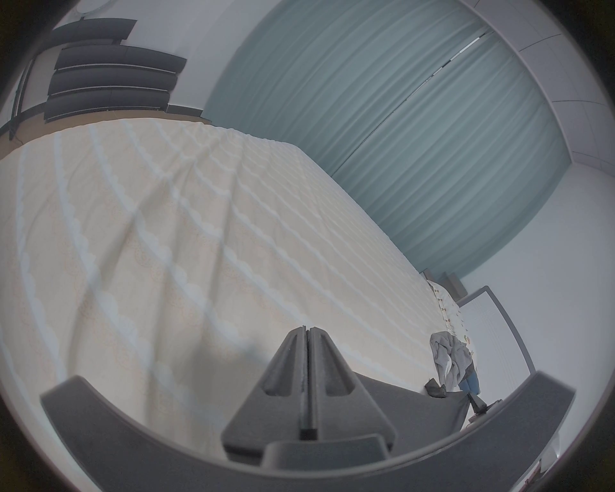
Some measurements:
What's the camera's distance to the point at <393, 137>?
Answer:
1069 mm
need distance the point at <279, 130> to the point at <441, 329>
Answer:
1892 mm
How far away does the point at <441, 329> sit from the point where this was shot?
Answer:
691 mm
What depth does the camera see the point at <186, 211> at?
Answer:
198 mm
What's the depth to the point at <202, 112>?
Answer:
1389 mm
